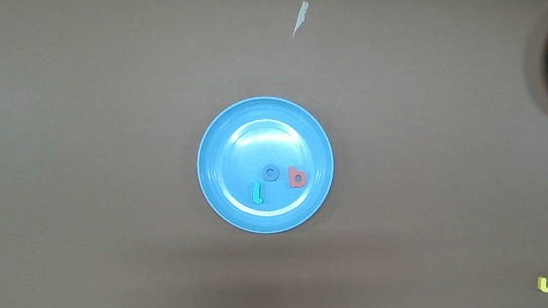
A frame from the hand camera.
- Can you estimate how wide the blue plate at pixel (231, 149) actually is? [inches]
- 7.9 inches
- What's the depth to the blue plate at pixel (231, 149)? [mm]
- 565 millimetres
